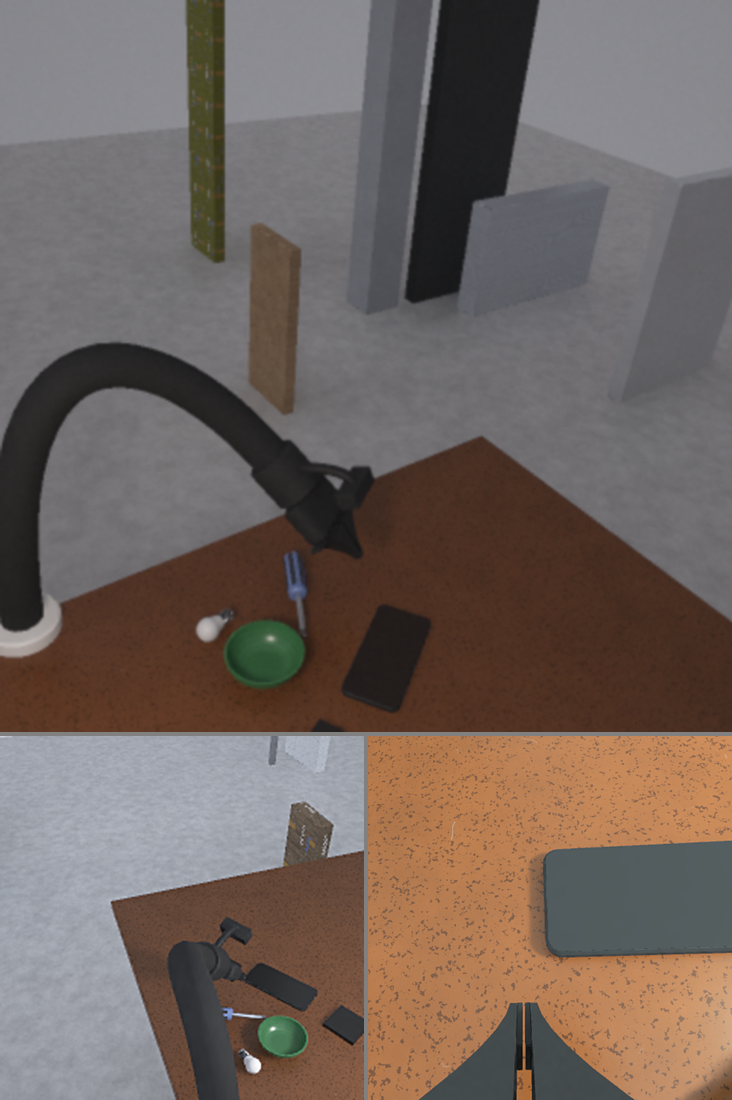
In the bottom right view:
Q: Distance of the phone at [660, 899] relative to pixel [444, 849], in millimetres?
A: 150 millimetres.
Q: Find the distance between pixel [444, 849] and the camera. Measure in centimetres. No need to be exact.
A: 21 centimetres.
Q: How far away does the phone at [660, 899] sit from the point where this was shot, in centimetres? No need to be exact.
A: 18 centimetres.
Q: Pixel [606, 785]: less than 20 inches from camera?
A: Yes.
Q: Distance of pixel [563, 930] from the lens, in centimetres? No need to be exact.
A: 17 centimetres.
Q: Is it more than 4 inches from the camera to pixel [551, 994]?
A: Yes.
